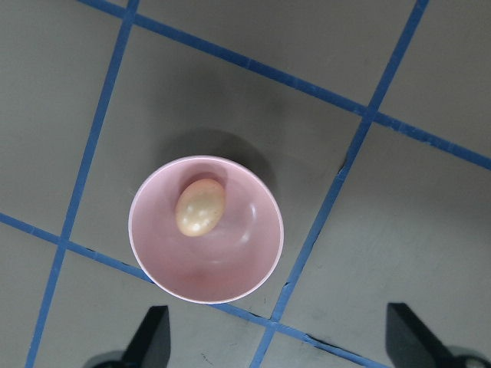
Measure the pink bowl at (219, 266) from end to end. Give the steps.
True size ≈ 13.2 cm
Edge pixels: (151, 175), (260, 284)
Size in the image = √((260 - 151)² + (284 - 175)²) = 154 px
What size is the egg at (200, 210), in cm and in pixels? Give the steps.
True size ≈ 5.1 cm
Edge pixels: (200, 179), (200, 235)
Size in the image = 235 - 179 = 56 px
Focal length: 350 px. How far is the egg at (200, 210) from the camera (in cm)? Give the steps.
Distance from the camera = focal length × true size / size in the image = 350 × 5.1 / 56 = 31.9 cm
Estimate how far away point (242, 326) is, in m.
0.380
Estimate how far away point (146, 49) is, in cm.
32.7
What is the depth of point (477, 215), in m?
0.339
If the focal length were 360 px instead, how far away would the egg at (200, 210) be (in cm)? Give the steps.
Distance from the camera = focal length × true size / size in the image = 360 × 5.1 / 56 = 32.8 cm
